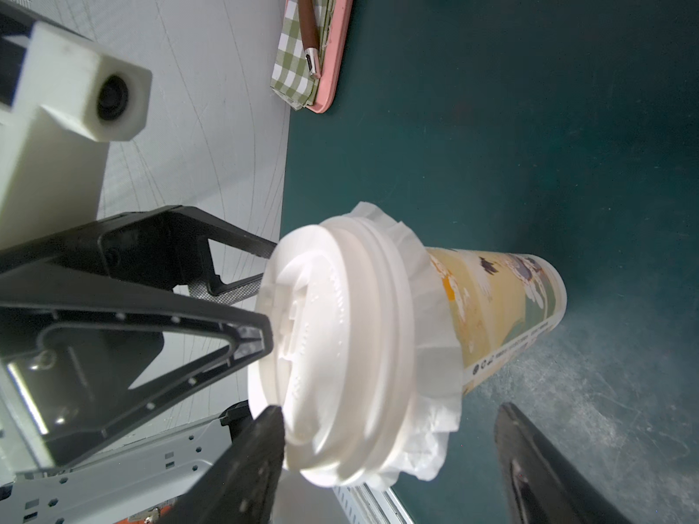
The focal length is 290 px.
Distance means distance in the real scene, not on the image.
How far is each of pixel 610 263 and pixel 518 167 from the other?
0.093 metres

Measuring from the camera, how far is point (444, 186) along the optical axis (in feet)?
0.937

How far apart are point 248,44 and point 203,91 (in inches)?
4.41

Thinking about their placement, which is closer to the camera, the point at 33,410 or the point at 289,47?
the point at 33,410

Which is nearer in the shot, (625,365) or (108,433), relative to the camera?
(108,433)

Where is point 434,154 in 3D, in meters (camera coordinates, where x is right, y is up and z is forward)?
(0.089, 0.103, 0.293)

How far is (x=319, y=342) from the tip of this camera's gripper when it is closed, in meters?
0.032

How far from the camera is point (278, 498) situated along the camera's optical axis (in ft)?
1.831

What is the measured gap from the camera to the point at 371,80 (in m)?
0.375

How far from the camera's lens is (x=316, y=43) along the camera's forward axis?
44.1 cm

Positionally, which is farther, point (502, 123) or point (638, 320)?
point (502, 123)

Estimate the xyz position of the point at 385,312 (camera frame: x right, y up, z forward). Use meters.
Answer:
(0.012, -0.015, 0.092)

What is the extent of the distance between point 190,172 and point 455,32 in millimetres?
512

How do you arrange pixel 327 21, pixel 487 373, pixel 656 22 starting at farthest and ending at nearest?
pixel 327 21
pixel 656 22
pixel 487 373

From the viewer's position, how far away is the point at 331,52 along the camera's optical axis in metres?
0.422

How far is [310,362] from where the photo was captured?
10.3 centimetres

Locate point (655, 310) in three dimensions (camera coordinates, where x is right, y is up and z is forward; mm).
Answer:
(185, -28, 159)

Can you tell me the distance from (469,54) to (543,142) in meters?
0.111

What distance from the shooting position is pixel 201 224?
0.175 metres

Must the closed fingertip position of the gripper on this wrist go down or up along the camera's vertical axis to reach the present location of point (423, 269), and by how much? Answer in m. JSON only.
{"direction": "up", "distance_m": 0.047}

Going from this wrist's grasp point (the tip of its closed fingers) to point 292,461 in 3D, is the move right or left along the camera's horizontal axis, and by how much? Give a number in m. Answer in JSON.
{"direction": "left", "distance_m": 0.029}

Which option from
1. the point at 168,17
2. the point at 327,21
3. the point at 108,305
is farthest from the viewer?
the point at 168,17

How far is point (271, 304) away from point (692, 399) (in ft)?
0.765

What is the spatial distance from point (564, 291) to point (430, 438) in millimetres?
166

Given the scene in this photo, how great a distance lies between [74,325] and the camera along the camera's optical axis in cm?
9.8

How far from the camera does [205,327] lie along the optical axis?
0.366 feet

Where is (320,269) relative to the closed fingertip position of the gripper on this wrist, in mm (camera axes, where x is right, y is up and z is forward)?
(-20, 47, 12)
